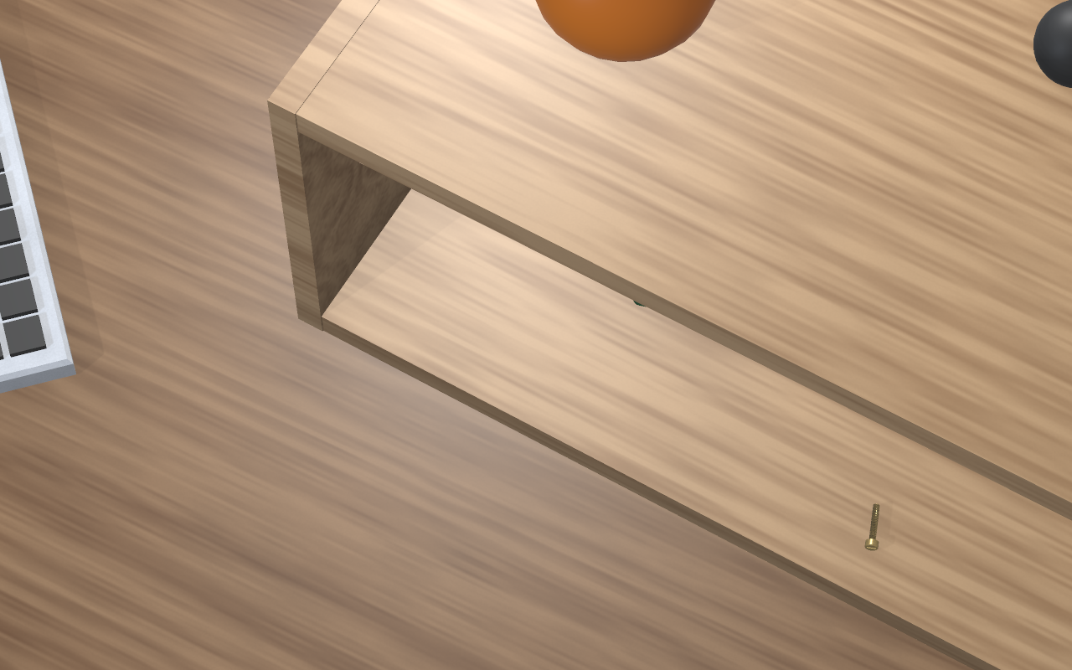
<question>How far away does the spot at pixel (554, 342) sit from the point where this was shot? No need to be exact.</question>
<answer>123 centimetres.</answer>
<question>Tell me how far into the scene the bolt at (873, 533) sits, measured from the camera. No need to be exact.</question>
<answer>118 centimetres.</answer>
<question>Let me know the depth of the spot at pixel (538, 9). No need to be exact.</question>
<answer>111 centimetres.</answer>
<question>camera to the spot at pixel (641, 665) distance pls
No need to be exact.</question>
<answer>117 centimetres.</answer>
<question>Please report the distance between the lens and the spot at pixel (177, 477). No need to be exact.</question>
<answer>121 centimetres.</answer>
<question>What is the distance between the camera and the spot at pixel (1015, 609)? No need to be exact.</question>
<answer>117 centimetres.</answer>
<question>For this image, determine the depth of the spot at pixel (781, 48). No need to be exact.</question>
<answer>110 centimetres.</answer>
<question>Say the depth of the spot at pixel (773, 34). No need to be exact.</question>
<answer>111 centimetres.</answer>
